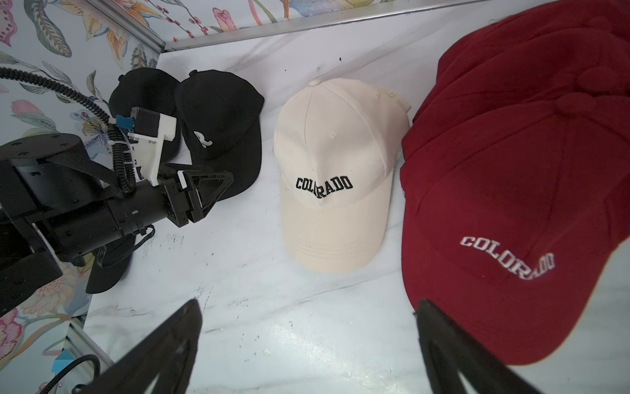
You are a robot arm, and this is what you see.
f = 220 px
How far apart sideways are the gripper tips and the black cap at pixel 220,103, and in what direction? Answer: left by 15.6 cm
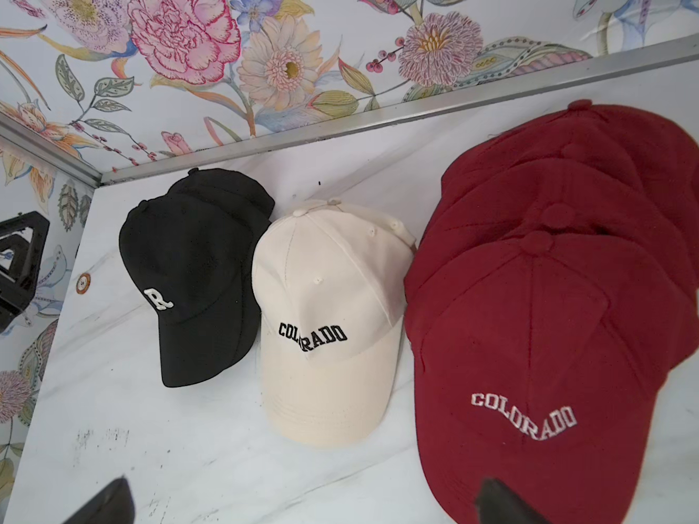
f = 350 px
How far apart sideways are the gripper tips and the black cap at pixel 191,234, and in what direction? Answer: left by 14.2 cm
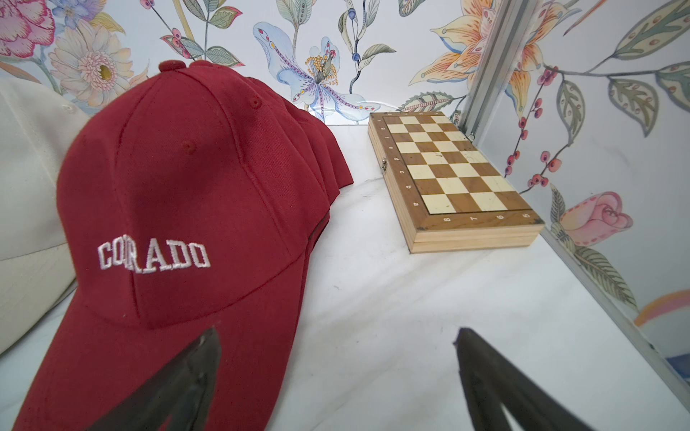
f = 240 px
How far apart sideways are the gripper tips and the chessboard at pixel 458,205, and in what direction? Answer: right by 11.7 cm
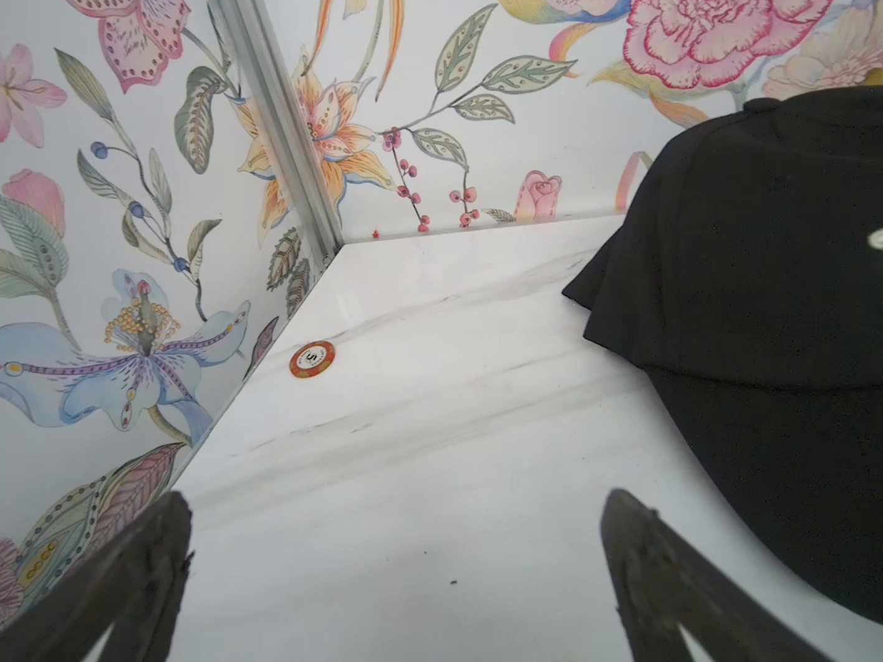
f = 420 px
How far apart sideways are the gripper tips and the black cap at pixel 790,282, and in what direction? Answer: right by 17.5 cm
